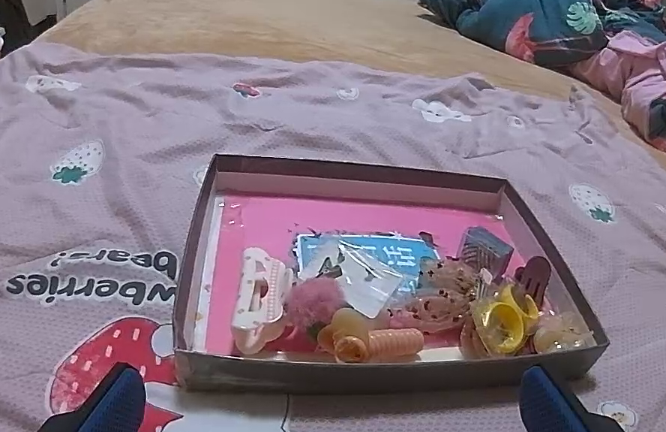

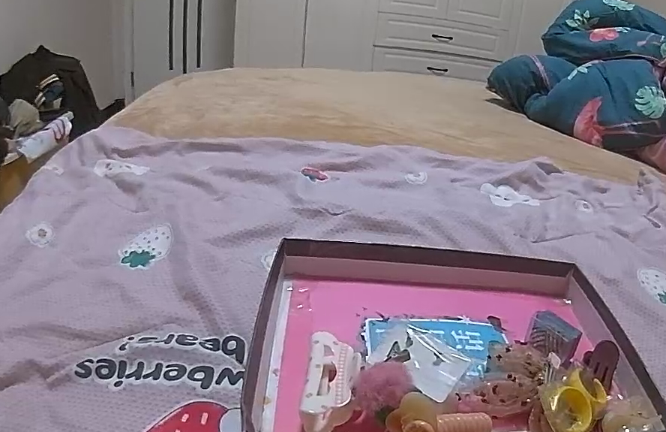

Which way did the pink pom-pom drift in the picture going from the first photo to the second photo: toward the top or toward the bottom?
toward the bottom
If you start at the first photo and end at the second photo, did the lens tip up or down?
up
